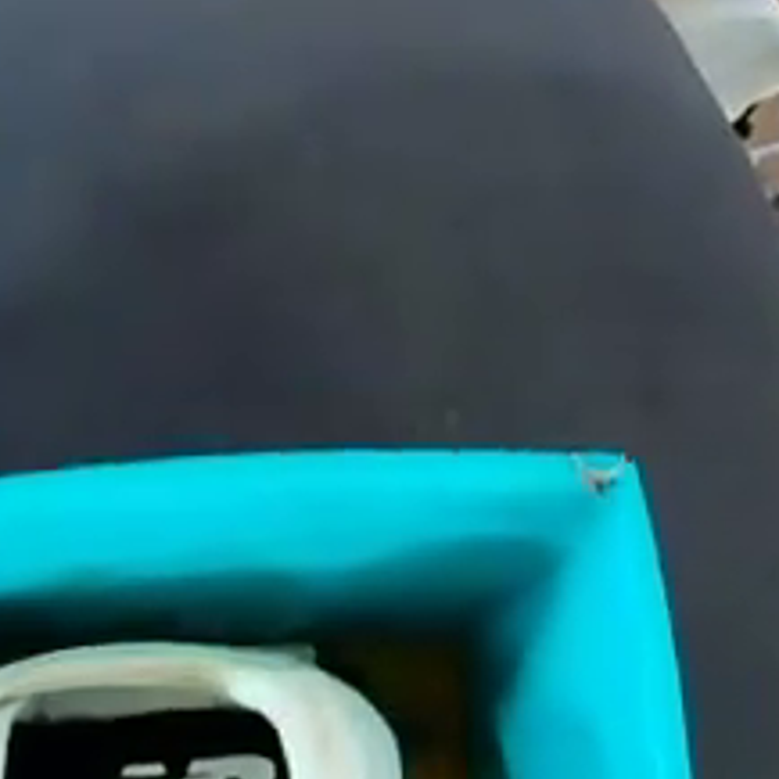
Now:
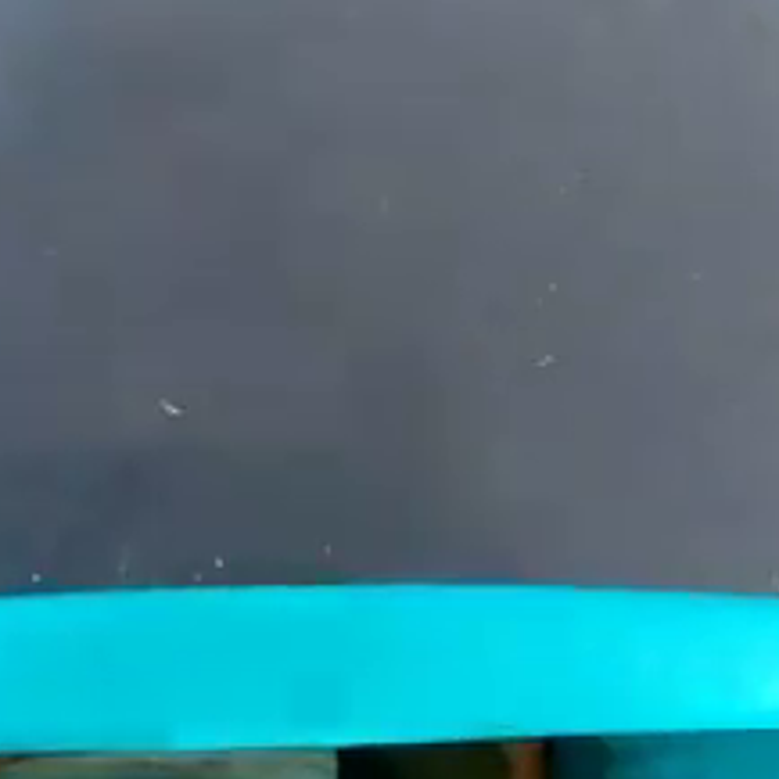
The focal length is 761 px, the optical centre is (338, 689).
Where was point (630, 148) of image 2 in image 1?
[509, 254]
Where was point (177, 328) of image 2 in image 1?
[203, 404]
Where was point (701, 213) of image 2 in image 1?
[562, 295]
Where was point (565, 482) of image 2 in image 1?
hidden
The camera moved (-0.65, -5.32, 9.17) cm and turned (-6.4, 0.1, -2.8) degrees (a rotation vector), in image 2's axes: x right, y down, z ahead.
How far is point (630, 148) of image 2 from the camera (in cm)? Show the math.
Same point in image 1: (509, 254)
Lens distortion: too large to triangulate
Depth by eye ~ 18.9 cm
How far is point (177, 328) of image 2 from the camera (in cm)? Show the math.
Same point in image 1: (203, 404)
Lens distortion: too large to triangulate
Depth by eye ~ 17.5 cm
